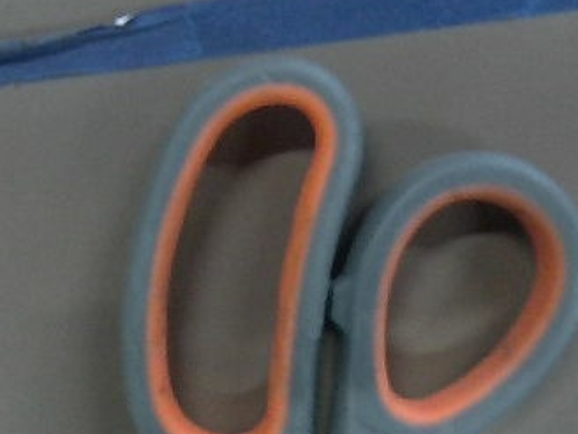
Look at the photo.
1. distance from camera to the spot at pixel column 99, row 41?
Close to 5.6 inches.
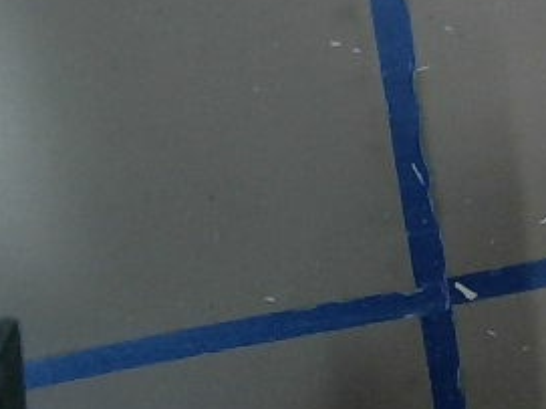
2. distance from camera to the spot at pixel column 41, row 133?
Close to 10.1 inches.
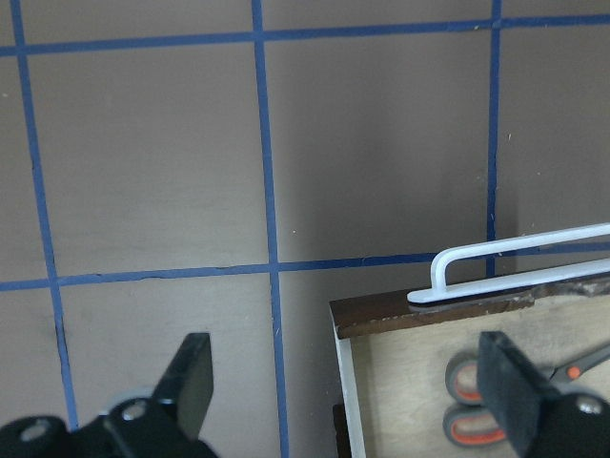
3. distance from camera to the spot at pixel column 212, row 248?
Close to 18.9 inches.
